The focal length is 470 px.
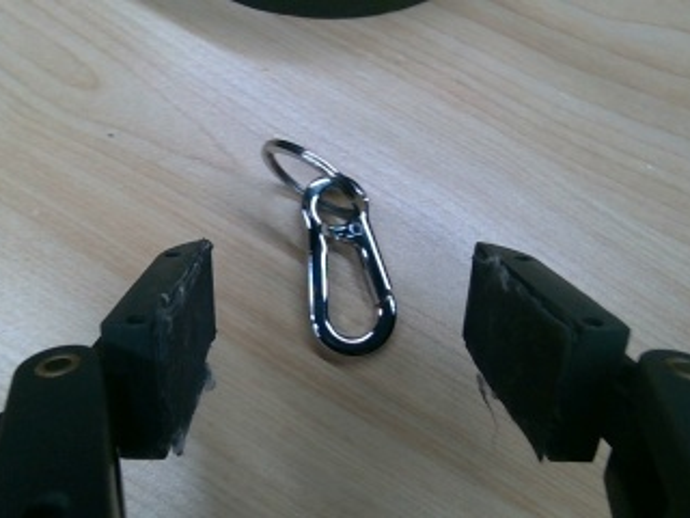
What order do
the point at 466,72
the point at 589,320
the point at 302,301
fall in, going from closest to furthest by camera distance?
the point at 589,320
the point at 302,301
the point at 466,72

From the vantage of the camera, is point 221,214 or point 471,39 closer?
point 221,214

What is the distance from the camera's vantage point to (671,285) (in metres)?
0.14

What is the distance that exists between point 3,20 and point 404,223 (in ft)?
0.44

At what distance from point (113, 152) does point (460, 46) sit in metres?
0.11

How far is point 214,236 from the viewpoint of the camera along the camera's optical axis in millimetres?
126

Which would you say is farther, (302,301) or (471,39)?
(471,39)

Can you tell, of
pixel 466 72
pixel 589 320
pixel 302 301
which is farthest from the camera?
pixel 466 72

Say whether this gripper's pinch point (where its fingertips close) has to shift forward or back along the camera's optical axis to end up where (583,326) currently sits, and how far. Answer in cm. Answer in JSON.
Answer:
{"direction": "back", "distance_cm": 4.0}

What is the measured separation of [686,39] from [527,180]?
0.255 feet

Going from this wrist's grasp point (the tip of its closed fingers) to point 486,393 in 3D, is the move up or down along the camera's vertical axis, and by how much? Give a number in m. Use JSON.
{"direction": "down", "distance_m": 0.027}

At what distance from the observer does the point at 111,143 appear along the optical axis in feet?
0.42

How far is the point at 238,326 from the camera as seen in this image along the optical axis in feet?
0.40

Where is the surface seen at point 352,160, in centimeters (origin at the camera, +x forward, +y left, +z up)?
(13.7, -0.2, 2.8)

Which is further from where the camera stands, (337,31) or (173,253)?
(337,31)

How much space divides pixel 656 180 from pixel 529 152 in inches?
1.58

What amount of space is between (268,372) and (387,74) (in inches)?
3.74

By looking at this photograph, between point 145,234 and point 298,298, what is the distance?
0.149 feet

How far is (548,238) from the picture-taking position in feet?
0.46

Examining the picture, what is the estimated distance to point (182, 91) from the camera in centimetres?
13.4

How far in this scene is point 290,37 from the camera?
5.61 inches

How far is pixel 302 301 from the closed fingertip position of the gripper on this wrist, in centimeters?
1.7

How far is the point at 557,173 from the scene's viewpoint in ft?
0.48

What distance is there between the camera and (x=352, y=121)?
140 millimetres

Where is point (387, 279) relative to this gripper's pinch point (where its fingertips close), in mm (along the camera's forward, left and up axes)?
(16, -13, 3)

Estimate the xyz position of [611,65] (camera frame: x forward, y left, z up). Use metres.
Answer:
(0.157, -0.085, 0.062)

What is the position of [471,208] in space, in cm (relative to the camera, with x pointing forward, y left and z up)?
(13.9, -3.6, 1.5)
